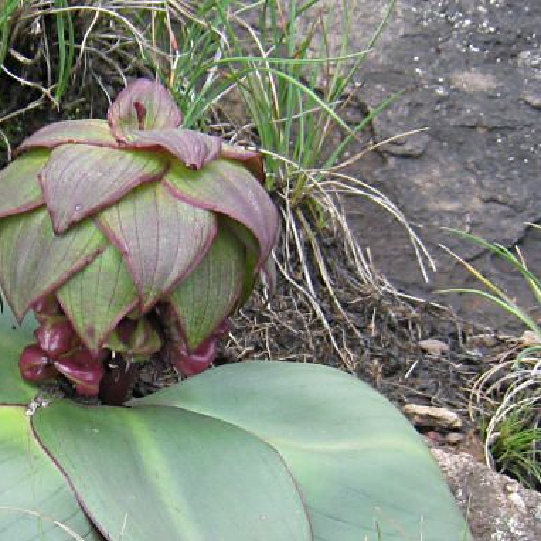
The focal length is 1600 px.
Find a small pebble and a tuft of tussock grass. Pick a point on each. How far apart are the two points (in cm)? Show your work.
Small pebble: at (432, 417), depth ≈ 57.7 cm
Tuft of tussock grass: at (521, 377), depth ≈ 59.1 cm
Gap in the image plane ≈ 3.8 cm
Depth gap = 59.1 - 57.7 = 1.4 cm
Straight-line distance = √(gap in the image plane² + depth gap²) = √(3.8² + 1.4²) = 4.0 cm
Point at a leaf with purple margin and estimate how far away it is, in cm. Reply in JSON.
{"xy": [343, 466], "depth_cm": 48.1}
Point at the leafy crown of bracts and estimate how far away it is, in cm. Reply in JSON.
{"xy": [126, 238], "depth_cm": 43.3}
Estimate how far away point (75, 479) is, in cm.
44.4
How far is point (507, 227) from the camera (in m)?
0.655
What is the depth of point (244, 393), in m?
0.505
